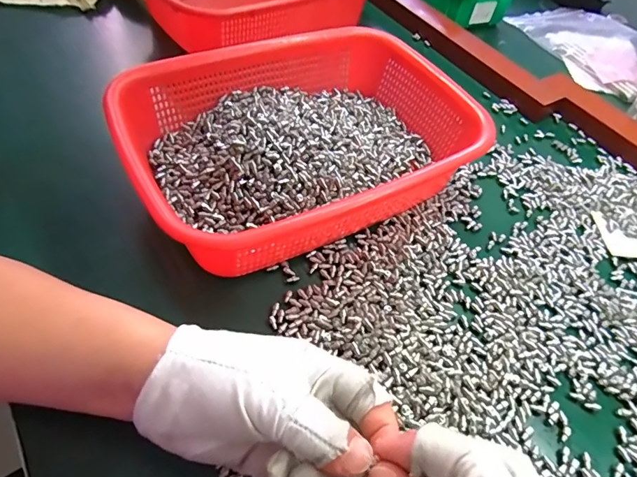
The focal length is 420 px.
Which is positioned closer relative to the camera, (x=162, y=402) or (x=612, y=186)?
(x=162, y=402)

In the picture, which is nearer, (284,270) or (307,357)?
(307,357)

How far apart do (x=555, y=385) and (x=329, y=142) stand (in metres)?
0.255

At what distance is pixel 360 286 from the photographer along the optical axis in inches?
12.73

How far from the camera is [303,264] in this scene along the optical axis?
338 mm

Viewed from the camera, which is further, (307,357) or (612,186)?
(612,186)

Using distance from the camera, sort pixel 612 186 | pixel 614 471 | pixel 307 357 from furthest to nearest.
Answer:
pixel 612 186, pixel 614 471, pixel 307 357

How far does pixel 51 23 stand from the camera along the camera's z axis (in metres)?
0.530

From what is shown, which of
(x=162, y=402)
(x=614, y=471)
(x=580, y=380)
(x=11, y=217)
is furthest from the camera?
(x=11, y=217)

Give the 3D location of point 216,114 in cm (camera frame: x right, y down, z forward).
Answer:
(-9.4, -11.4, 38.5)

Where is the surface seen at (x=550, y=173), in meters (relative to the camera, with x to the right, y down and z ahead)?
(0.235, -0.066, 0.421)

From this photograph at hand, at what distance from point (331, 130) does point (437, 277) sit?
16.2 cm

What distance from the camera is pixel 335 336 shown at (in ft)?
0.957

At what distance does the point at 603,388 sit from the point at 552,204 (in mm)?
175

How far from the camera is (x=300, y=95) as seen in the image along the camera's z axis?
418 mm

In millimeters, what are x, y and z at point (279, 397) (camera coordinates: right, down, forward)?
(-17, 69, 185)

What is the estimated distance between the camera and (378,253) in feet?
1.123

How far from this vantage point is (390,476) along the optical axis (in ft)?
0.571

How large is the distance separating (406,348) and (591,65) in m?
0.512

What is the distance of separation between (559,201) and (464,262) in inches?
5.35

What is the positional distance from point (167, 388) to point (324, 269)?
6.44 inches

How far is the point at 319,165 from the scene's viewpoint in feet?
1.152

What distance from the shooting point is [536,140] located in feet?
1.527
